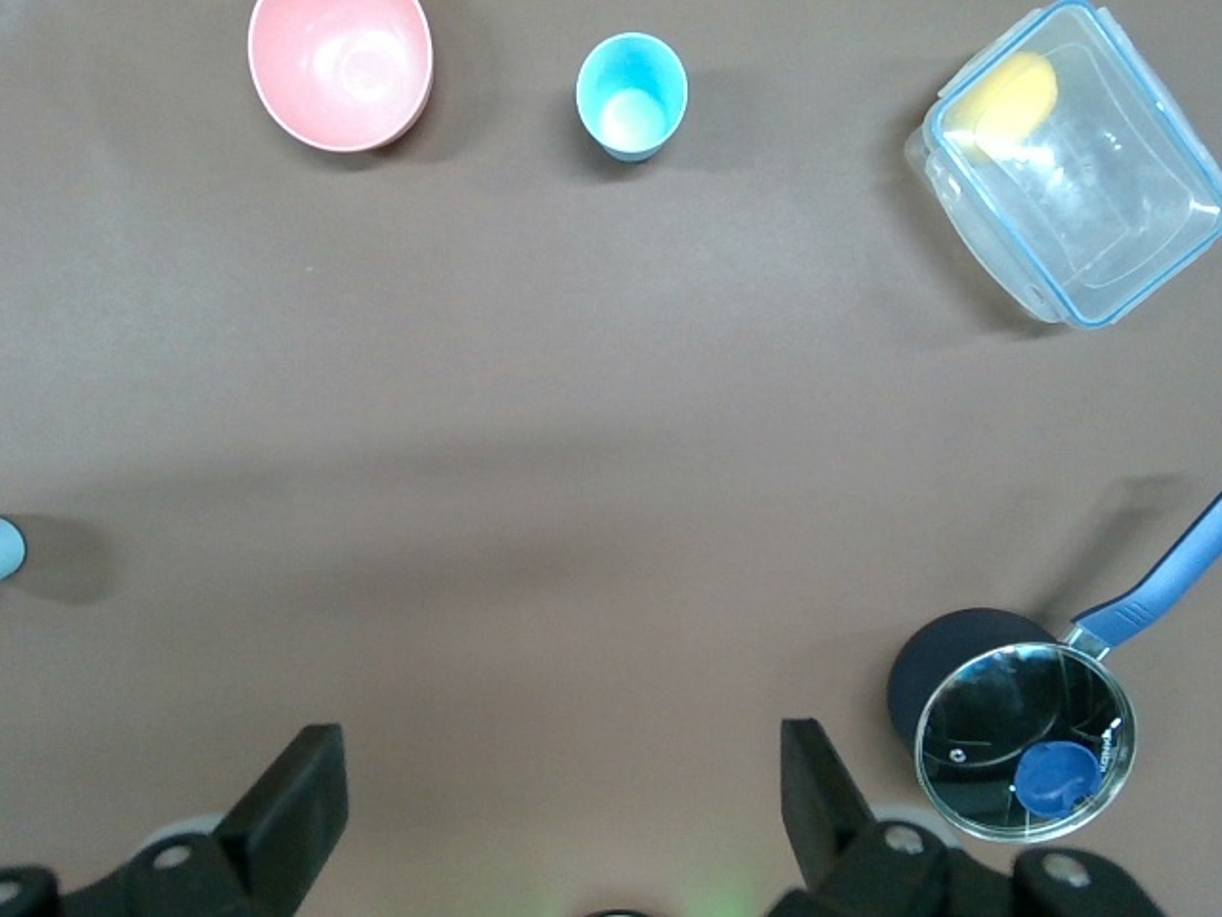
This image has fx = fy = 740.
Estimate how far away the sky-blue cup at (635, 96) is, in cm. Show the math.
Real span ≈ 8.1 cm
Opposite edges: (591, 52), (672, 133)
Span in the image = √((672 − 591)² + (133 − 52)²) = 115 px
Depth = focal length × real span ÷ span in the image = 740 × 8.1 ÷ 115 = 52.1 cm
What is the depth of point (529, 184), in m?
0.591
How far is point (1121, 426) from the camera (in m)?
0.613
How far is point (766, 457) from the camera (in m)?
0.627
